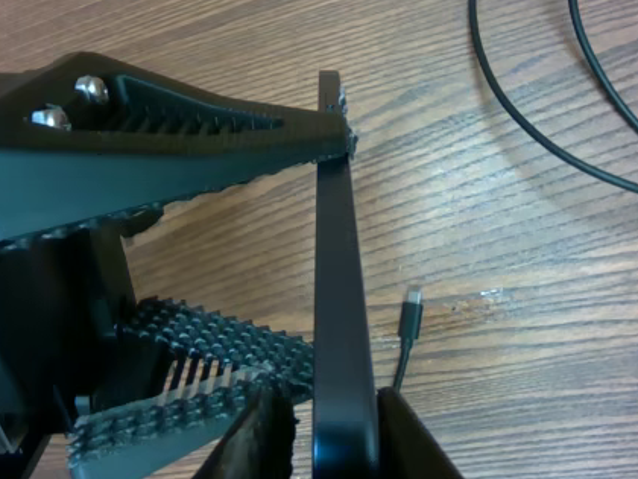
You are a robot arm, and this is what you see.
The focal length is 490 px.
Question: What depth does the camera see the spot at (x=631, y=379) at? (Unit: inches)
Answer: around 10.0 in

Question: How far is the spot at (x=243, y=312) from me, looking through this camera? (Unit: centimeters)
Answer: around 31.6 cm

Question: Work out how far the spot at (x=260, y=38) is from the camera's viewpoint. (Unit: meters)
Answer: around 0.334 m

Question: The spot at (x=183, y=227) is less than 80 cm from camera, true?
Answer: yes

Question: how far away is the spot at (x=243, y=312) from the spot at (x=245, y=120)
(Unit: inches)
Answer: around 8.2 in

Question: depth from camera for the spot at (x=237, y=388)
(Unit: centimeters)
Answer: around 15.0 cm

